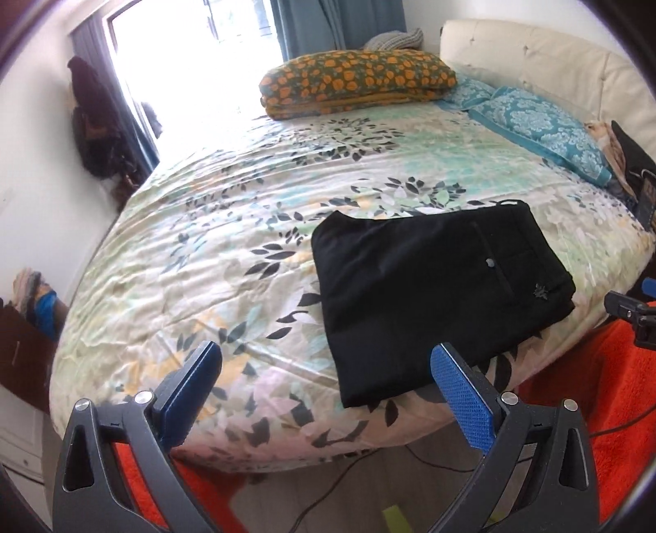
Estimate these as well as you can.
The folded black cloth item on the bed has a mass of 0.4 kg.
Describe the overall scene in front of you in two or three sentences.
A bed with a leaf-patterned cover fills most of the view, with a folded dark garment lying on it and patterned pillows toward the far side. Bright light comes through a curtained window at the back. My two gripper fingers with blue pads reach in from the bottom, and red fabric is visible below the bed's edge.
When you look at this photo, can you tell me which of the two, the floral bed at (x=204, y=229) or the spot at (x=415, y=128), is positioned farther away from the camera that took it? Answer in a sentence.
The more distant is the spot at (x=415, y=128).
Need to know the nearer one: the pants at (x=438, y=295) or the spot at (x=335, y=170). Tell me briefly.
The pants at (x=438, y=295), by the look of it.
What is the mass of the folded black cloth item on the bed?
The folded black cloth item has a mass of 0.4 kg.
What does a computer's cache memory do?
Cache memory keeps frequently used data close to the processor so it can be accessed more quickly.
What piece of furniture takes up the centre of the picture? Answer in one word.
Bed
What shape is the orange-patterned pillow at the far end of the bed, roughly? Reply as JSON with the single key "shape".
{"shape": "rectangular"}
